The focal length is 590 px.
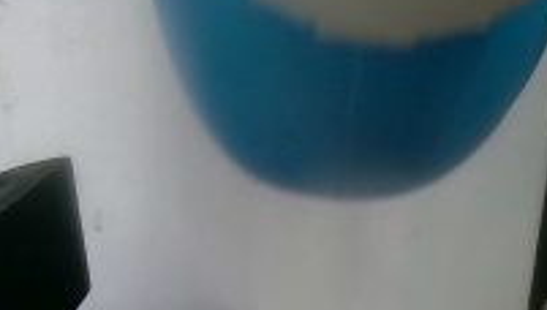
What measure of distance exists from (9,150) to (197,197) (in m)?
0.097

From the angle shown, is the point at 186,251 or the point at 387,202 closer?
the point at 387,202

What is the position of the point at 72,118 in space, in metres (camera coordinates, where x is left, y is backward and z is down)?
(0.097, -0.293, -0.018)

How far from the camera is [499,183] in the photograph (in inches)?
10.79

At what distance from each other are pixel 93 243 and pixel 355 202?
138 mm

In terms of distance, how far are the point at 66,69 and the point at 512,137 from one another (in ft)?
0.693

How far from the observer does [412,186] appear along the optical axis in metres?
0.254

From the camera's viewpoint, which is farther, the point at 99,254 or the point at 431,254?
the point at 99,254

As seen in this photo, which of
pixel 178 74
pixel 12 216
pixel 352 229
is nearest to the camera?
pixel 12 216

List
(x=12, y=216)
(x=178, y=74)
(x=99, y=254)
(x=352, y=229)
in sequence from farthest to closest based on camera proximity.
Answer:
1. (x=99, y=254)
2. (x=352, y=229)
3. (x=178, y=74)
4. (x=12, y=216)

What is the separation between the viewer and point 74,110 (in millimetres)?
292

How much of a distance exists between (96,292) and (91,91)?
11.1 cm

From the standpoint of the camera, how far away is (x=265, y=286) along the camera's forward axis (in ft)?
1.014

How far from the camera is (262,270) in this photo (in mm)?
306

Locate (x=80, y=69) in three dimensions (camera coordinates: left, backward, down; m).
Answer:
(0.090, -0.285, -0.040)

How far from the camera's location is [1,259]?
79 mm

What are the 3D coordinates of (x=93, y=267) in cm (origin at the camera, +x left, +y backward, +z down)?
(9.4, -31.9, 6.0)

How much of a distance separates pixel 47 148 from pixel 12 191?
0.228 m

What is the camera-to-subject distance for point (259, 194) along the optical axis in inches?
11.48

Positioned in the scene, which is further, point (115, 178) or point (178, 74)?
point (115, 178)

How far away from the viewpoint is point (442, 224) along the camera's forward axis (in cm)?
28.5

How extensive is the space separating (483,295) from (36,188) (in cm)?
25.9

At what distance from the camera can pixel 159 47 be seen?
27.6cm
